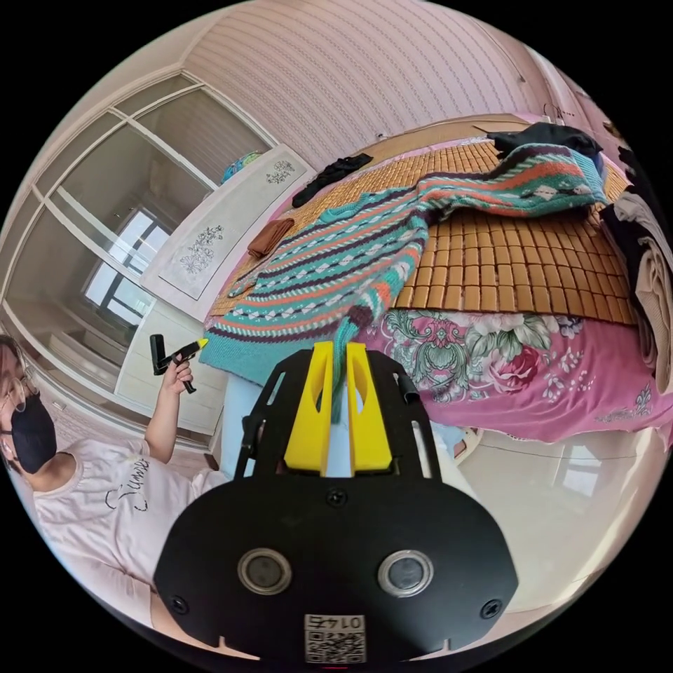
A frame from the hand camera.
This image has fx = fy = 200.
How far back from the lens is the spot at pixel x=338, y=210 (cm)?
59.7
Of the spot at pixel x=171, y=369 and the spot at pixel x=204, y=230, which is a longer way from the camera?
spot at pixel x=204, y=230
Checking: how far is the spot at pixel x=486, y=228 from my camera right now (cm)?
24.9
